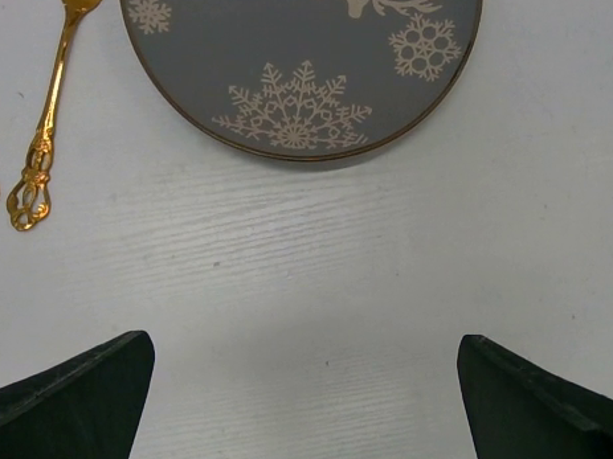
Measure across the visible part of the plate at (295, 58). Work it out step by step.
True span ≈ 19.2 cm
Opposite edges: (141, 60), (466, 60)
Span in pixels = 466 − 141 = 325 px
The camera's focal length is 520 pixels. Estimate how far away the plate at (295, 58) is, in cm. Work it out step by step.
Distance = focal length × true span ÷ span in pixels = 520 × 19.2 ÷ 325 = 30.7 cm
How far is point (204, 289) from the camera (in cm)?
31.9
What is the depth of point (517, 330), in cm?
32.9
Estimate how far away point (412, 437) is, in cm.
32.7
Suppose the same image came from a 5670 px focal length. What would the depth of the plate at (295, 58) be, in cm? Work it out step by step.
Distance = focal length × true span ÷ span in pixels = 5670 × 19.2 ÷ 325 = 335.0 cm
